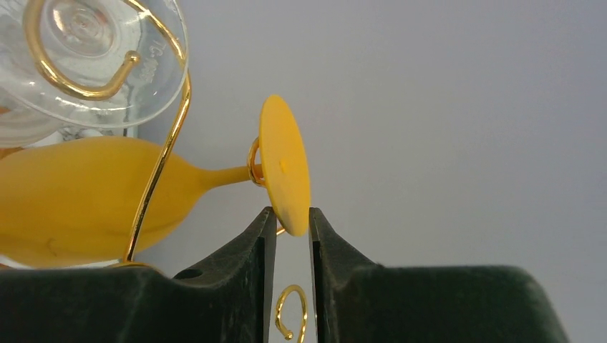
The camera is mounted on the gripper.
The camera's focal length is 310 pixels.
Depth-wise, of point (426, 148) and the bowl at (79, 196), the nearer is the bowl at (79, 196).
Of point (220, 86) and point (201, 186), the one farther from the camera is point (220, 86).
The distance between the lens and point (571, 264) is 219 mm.
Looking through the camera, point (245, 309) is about 72 mm away.
